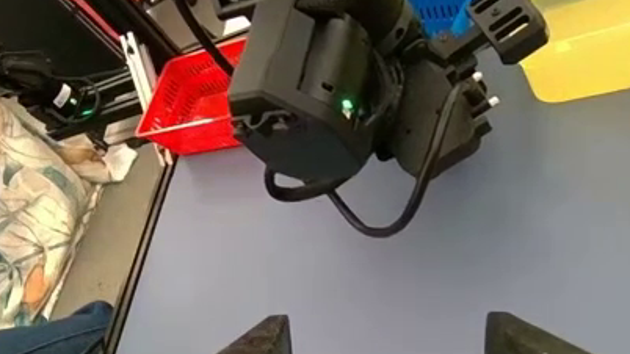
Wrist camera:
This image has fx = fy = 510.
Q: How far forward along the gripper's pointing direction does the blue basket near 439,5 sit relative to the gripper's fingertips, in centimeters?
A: 40.0 cm
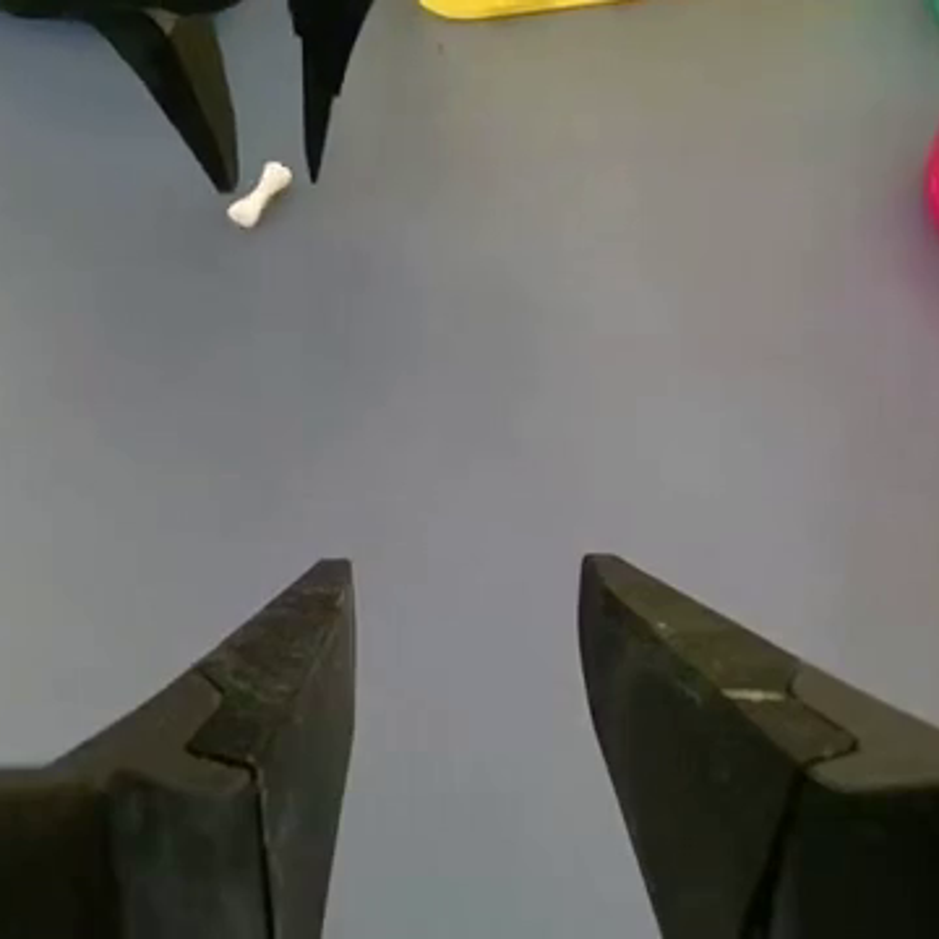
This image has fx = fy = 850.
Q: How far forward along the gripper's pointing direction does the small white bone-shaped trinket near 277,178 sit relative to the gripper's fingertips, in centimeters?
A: 18.8 cm
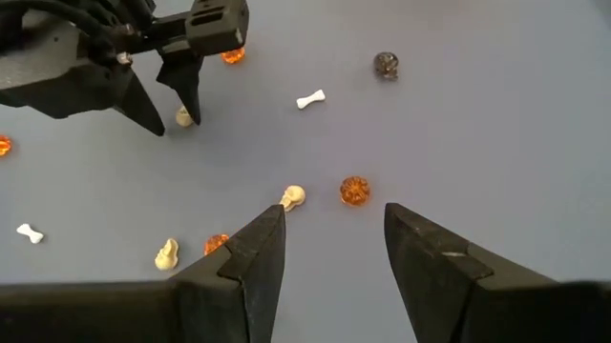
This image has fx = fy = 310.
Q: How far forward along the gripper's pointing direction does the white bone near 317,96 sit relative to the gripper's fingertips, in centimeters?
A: 17.9 cm
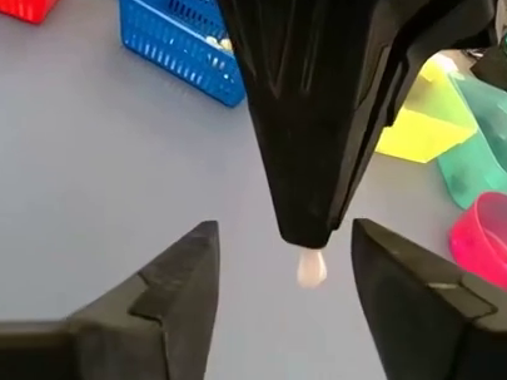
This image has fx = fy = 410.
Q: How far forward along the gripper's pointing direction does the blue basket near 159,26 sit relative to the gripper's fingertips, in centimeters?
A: 28.4 cm
